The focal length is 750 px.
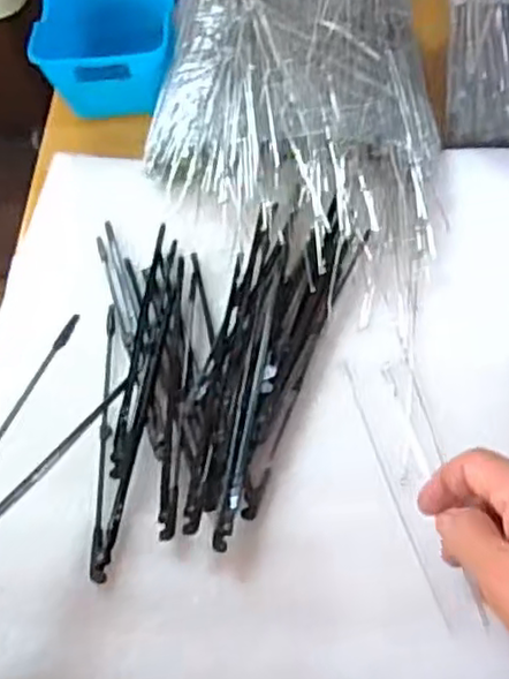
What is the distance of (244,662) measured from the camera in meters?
0.380

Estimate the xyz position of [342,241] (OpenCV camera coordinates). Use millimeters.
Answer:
(57, -64, 482)

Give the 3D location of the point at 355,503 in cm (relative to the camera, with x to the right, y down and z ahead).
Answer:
(5.5, 8.9, 41.1)

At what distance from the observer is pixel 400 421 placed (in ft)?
1.408

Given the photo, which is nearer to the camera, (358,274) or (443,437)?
(443,437)

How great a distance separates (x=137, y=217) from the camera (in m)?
0.538

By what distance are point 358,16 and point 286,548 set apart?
1.323 ft

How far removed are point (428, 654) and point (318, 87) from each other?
373 millimetres

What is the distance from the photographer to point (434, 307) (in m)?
0.470

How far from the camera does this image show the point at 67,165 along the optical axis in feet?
1.850

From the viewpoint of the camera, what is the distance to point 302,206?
49.7cm

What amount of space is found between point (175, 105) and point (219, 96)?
3.4 centimetres

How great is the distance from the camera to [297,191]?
49.9cm

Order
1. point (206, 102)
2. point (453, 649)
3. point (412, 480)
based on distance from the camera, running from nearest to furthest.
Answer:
point (453, 649), point (412, 480), point (206, 102)

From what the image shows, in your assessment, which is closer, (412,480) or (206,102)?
(412,480)

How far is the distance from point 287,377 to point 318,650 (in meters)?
0.148

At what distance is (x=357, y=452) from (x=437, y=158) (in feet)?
0.757

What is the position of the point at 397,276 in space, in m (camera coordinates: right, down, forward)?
(0.094, -0.042, 0.486)

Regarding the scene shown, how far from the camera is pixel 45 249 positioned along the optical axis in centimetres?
52.6

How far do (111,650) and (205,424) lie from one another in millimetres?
123

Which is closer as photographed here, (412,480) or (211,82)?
(412,480)

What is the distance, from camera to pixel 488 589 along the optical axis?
1.061 ft

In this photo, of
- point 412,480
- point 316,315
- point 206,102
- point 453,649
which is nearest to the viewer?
point 453,649
